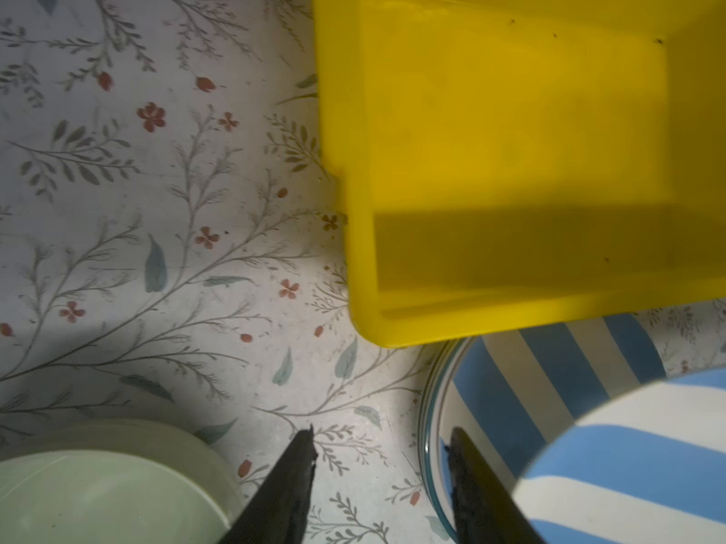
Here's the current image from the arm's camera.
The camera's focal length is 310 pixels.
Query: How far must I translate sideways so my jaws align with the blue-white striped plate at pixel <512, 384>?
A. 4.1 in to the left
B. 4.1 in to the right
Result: B
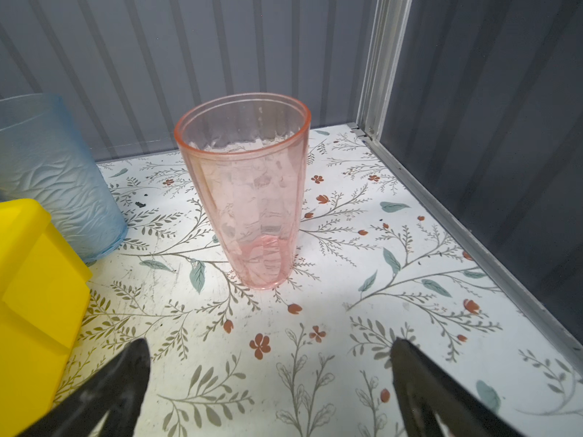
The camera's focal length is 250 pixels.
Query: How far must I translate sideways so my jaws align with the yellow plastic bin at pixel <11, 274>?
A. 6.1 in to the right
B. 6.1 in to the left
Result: B
